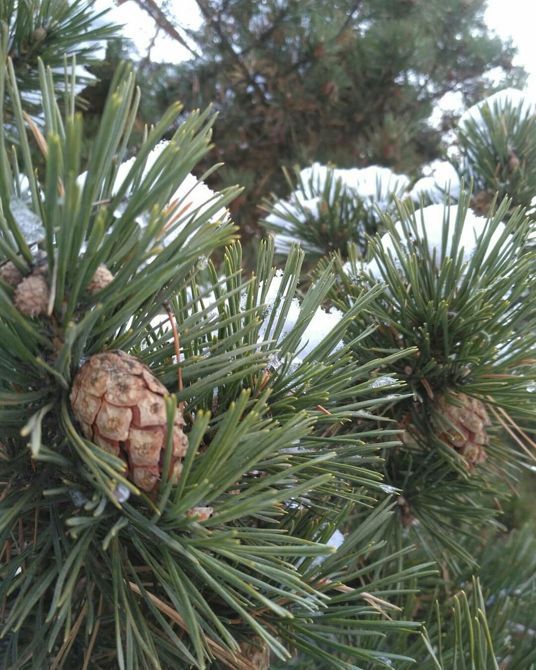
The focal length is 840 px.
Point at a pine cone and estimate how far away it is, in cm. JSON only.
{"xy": [126, 415], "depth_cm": 29.1}
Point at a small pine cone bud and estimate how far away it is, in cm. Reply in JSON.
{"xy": [32, 296], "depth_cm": 27.8}
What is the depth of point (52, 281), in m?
0.28
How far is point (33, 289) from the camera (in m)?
0.28
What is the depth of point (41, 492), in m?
0.32
